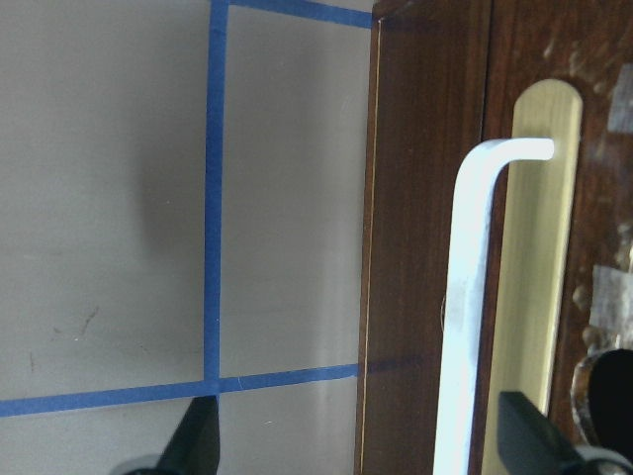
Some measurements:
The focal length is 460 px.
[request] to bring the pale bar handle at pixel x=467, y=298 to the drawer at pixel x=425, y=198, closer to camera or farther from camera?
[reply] Farther.
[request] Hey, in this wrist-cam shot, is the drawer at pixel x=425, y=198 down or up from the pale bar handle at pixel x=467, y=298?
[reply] Up.
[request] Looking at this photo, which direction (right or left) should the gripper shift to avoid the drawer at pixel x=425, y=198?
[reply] Left.
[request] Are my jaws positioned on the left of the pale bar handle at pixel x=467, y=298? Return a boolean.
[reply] True
